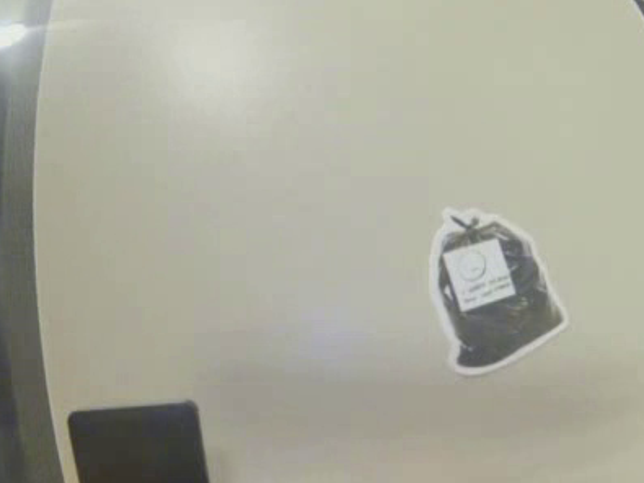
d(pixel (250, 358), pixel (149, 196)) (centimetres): 6
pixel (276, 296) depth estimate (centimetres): 15
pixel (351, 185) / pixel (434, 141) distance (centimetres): 3
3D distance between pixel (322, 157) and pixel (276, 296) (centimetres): 5
